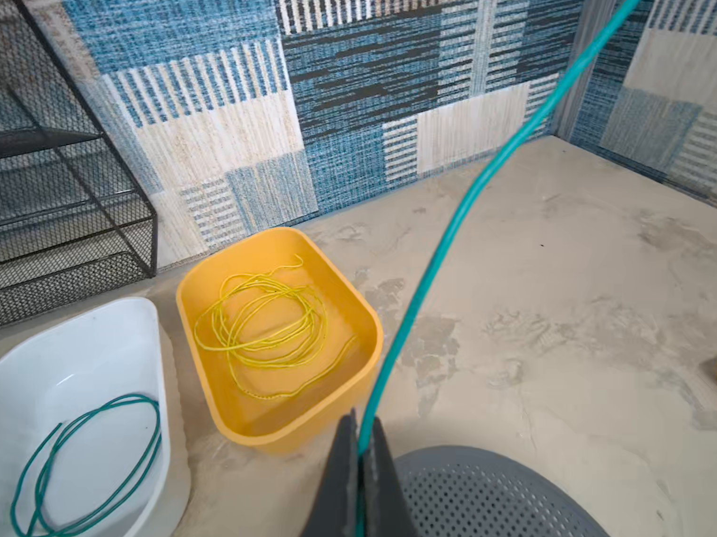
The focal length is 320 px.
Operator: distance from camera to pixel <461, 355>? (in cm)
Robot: 35.0 cm
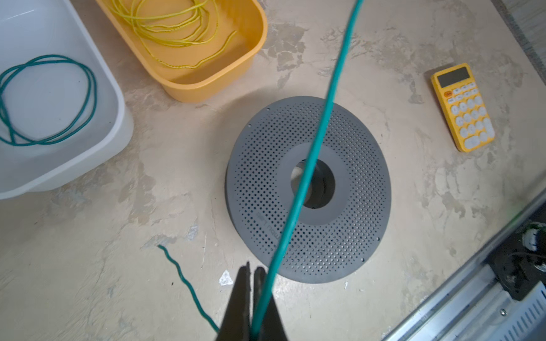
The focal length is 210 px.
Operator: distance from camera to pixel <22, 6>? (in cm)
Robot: 23.1 cm
